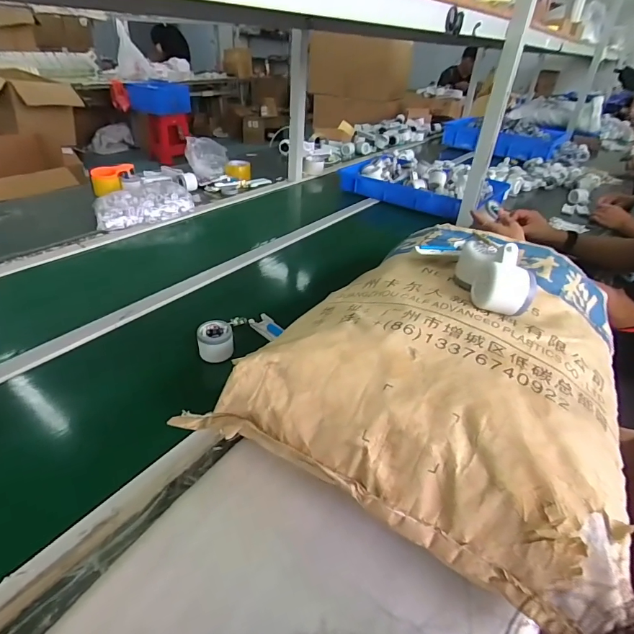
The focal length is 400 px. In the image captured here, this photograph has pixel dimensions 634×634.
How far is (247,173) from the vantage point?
152.3 cm

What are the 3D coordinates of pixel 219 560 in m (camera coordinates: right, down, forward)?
(-0.104, 0.259, 0.427)

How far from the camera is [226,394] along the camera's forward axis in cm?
46.2

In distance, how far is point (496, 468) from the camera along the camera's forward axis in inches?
13.81

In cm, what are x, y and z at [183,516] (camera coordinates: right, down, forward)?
(-15.0, 22.3, 45.1)

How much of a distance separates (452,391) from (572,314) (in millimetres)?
270

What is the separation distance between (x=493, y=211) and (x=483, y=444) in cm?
82.2

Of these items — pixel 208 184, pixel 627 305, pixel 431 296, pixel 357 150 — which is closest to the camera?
pixel 431 296

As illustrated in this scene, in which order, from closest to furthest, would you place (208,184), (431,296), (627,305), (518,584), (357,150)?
1. (518,584)
2. (431,296)
3. (627,305)
4. (208,184)
5. (357,150)

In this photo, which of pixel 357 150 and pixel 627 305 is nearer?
pixel 627 305

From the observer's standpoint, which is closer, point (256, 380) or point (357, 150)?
point (256, 380)

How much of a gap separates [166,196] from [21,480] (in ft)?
2.593

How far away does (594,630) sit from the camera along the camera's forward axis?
0.323m

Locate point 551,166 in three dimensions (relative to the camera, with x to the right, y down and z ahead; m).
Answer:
(0.993, -0.636, 1.703)

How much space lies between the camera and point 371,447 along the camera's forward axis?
0.386m

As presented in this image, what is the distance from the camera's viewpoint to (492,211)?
1.021 metres

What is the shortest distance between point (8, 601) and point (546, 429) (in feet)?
1.765

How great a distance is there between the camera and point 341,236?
1.662 m

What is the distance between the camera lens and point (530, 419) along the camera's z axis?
37.2 cm

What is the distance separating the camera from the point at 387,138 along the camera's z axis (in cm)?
212.5

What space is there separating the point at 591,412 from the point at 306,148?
1737mm

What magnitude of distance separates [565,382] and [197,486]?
0.425 m

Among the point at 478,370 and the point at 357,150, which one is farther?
the point at 357,150
